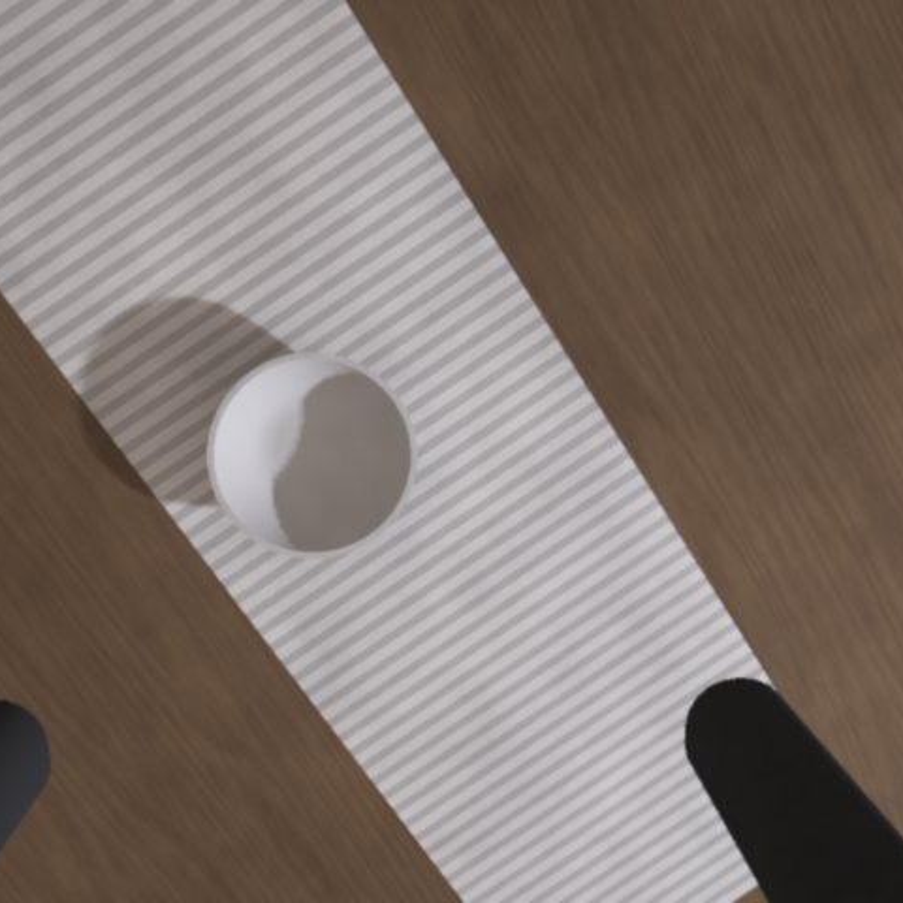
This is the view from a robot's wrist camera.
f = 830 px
Point (881, 407) has a depth from the camera of 17in.
The gap from the gripper tips to the bowl at (313, 456) is around 12in.
The sideways correction needed to align the end effector with point (535, 847) is 3in to the right.
